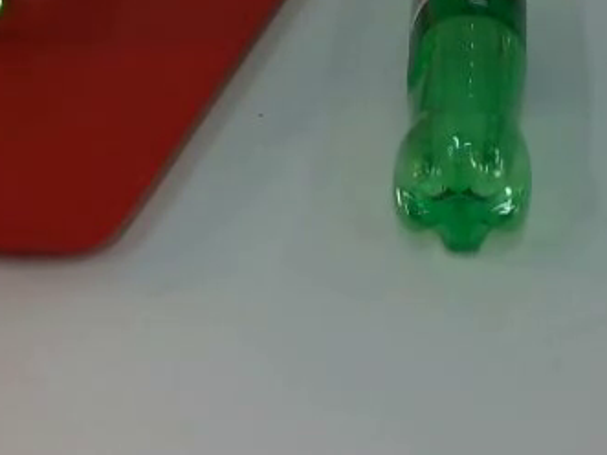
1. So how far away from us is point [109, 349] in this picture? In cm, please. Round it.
49
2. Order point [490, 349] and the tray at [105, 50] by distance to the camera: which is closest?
point [490, 349]
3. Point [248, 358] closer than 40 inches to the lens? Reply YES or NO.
YES
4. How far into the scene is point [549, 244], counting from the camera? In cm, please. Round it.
50
